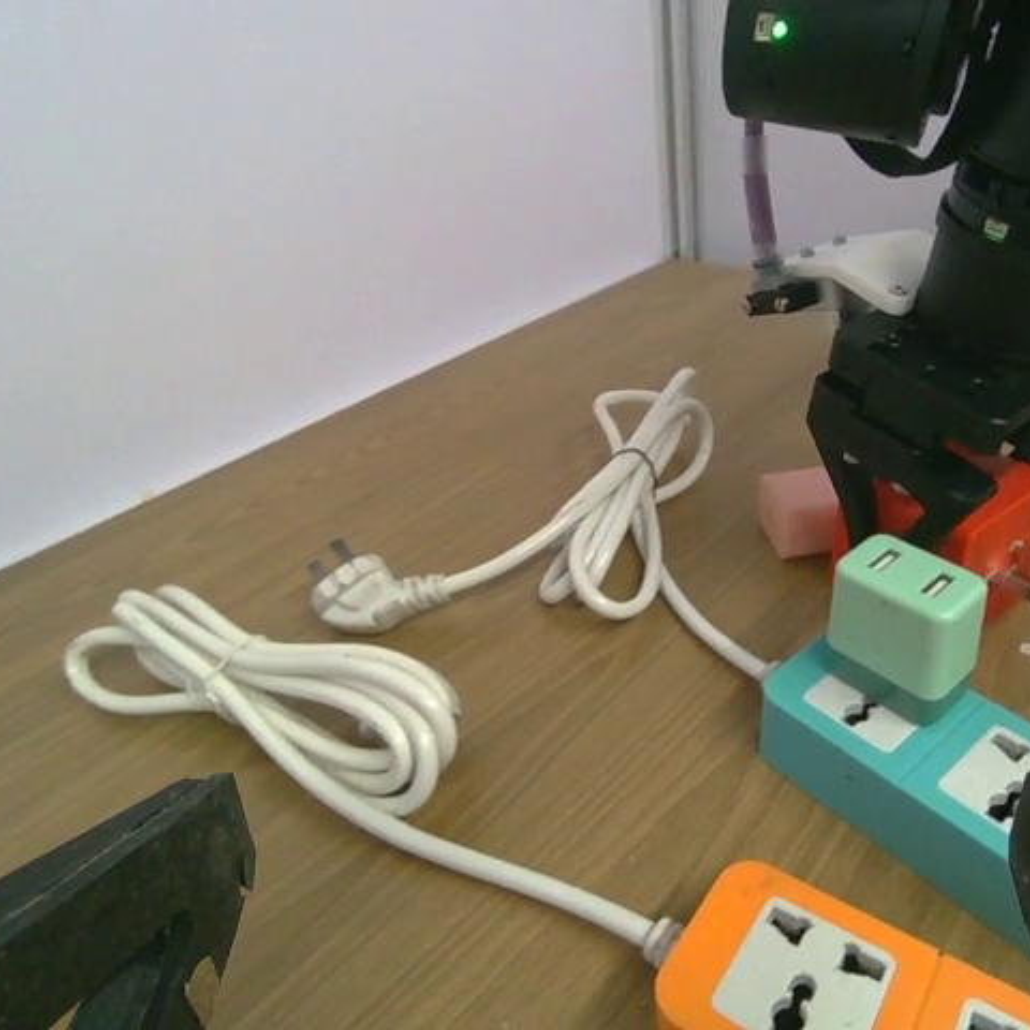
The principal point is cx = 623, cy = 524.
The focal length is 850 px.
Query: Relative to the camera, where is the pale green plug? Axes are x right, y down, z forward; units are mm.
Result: (82, 29, 242)
